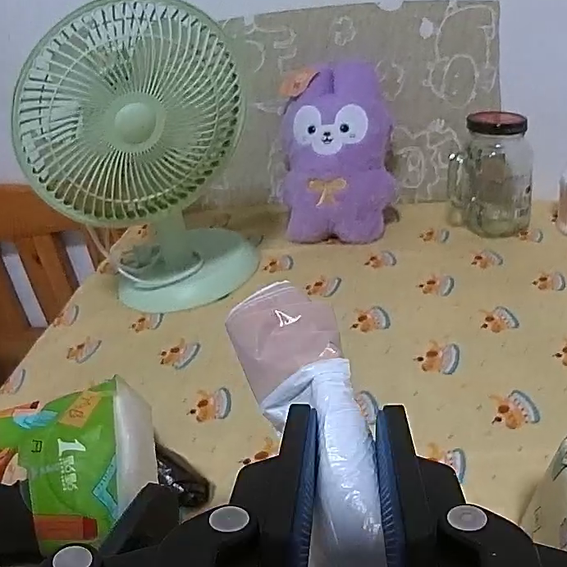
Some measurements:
Q1. Suppose the image is cut in two down the middle and only the left piece is saved. Is the green desk fan in the saved piece?
A1. yes

Q2. Which direction, left or right, would a camera pan that heads toward the green desk fan?
A2. left

